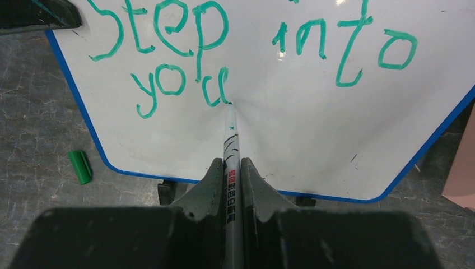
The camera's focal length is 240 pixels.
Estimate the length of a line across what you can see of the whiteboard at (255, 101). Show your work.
Real span ≈ 29.6 cm
Edge pixels: (77, 101), (469, 101)
Span in the image = 469 − 77 = 392 px
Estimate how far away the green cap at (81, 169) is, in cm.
27.5
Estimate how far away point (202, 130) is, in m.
0.208
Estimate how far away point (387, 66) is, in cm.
15.5
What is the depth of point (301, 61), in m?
0.160
